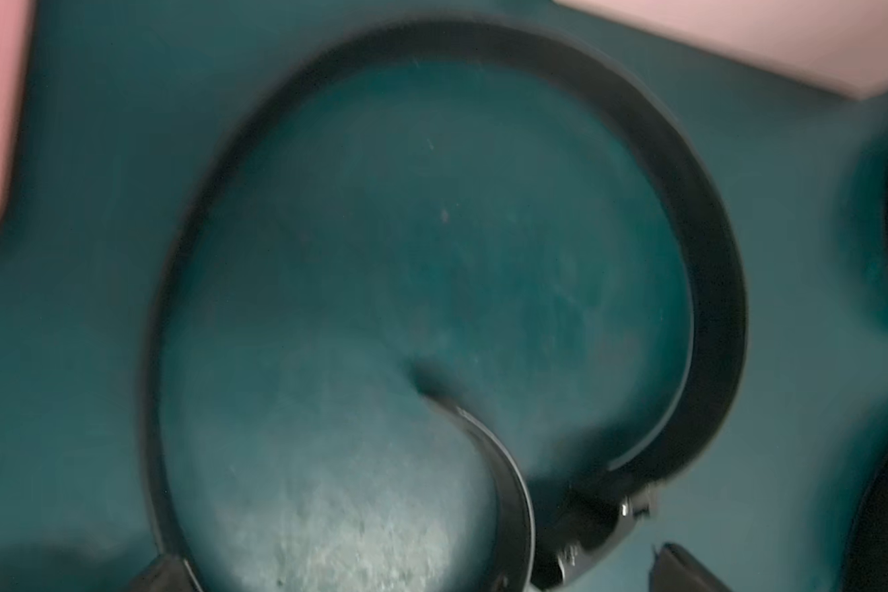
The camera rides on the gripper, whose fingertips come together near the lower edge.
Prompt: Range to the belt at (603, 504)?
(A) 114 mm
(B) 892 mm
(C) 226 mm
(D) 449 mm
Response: C

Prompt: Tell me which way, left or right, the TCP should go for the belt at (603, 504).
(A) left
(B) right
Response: B

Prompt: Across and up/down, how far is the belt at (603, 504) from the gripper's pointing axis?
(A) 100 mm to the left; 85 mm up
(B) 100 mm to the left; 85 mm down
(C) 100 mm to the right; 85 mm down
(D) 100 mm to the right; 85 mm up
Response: C

